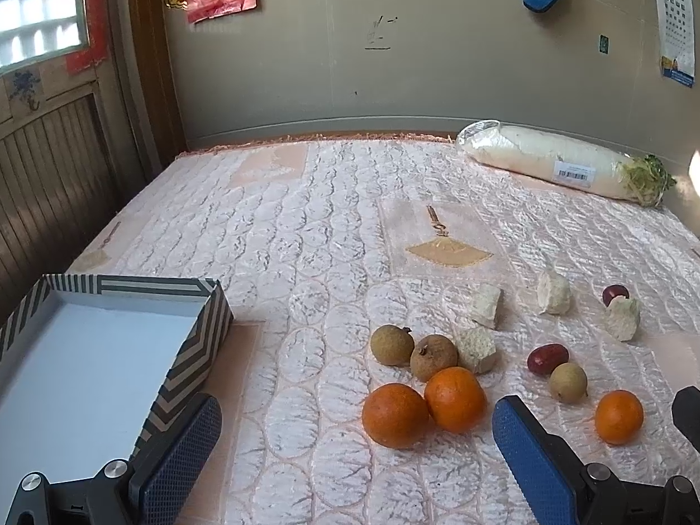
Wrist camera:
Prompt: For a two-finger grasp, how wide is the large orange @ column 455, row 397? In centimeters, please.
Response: 2.8 centimetres.

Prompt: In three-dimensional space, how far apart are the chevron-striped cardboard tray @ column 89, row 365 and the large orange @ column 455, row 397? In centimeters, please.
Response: 25.7 centimetres.

